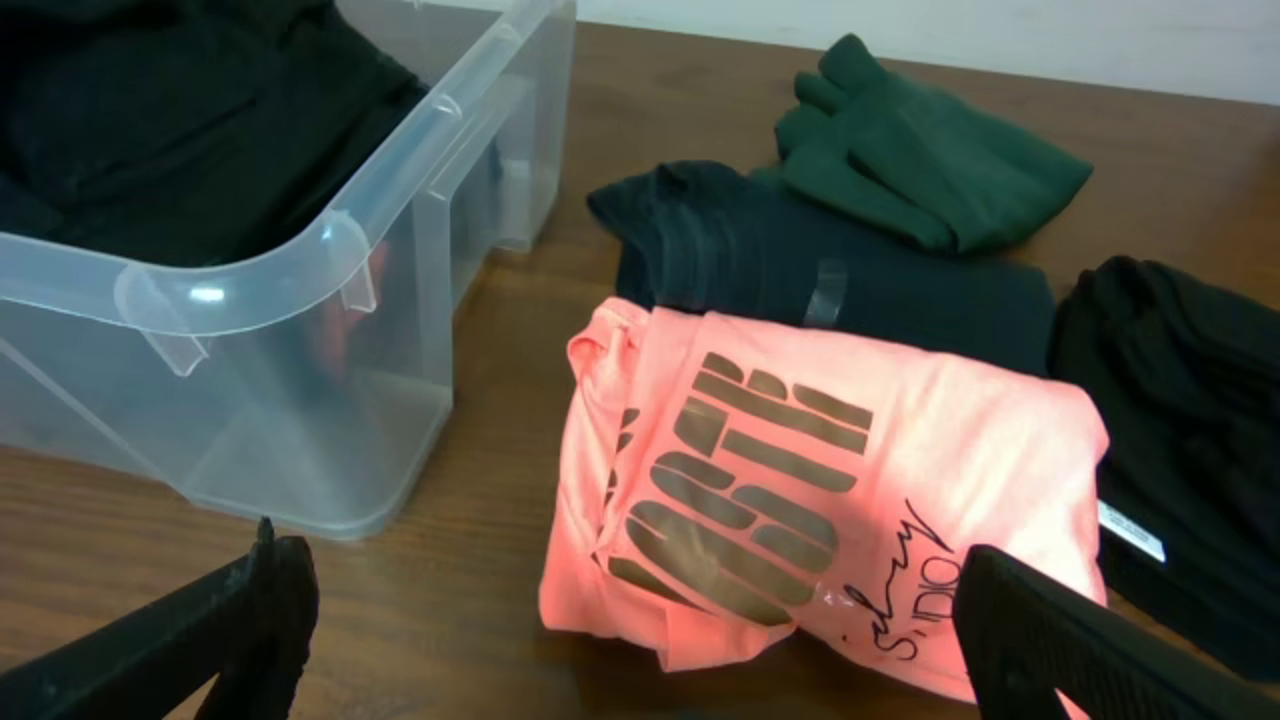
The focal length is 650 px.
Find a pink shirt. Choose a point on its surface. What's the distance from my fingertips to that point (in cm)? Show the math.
Where the fingertips would meet: at (632, 595), depth ≈ 9.5 cm
Pink shirt: at (821, 499), depth ≈ 20.1 cm
Ahead = object depth − fingertip depth = 20.1 − 9.5 = 10.6 cm
Right of the fingertips ≈ 5.8 cm
Down from the fingertips ≈ 0.9 cm
Straight-line distance = √(ahead² + right² + down²) = √(10.6² + 5.8² + 0.9²) = 12.1 cm
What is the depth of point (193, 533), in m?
0.23
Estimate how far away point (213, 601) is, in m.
0.07
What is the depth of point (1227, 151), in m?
0.49
